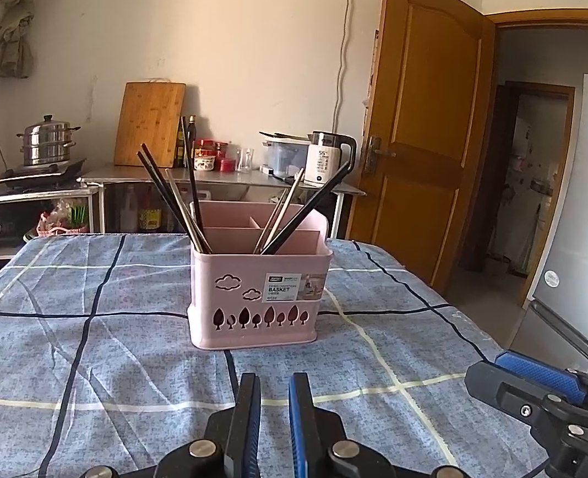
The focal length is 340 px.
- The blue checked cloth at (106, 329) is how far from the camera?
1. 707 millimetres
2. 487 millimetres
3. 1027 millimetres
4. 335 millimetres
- 4
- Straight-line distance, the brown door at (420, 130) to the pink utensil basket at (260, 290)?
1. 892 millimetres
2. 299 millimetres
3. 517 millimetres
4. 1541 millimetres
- 4
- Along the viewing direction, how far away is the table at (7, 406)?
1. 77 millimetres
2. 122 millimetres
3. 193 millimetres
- 3
